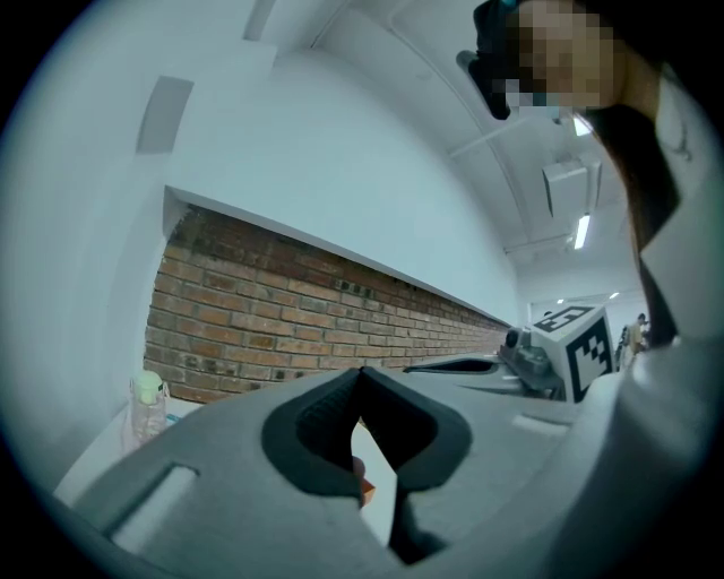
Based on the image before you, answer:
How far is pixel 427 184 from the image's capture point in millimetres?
1109

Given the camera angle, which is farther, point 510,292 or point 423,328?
point 510,292

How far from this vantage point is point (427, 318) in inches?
45.31

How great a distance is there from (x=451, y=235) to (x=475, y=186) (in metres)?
1.592

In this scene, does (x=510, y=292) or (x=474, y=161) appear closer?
(x=474, y=161)

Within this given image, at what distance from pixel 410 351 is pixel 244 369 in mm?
888

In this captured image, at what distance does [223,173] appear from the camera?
39.4cm

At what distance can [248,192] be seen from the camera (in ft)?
1.461

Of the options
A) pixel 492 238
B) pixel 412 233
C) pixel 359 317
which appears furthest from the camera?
pixel 492 238

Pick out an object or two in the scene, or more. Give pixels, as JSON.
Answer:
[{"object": "orange box", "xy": [365, 489]}]

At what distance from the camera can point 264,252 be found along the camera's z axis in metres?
0.602

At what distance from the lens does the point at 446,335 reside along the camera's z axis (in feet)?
4.260

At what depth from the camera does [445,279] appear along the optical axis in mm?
1077

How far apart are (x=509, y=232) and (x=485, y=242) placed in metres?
1.591

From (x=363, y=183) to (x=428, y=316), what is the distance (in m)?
0.936

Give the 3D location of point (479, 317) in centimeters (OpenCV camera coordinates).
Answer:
(141.7, 36.1, 181.3)

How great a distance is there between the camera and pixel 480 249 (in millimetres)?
1673

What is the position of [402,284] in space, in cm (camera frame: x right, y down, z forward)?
(24.7, -1.8, 102.6)
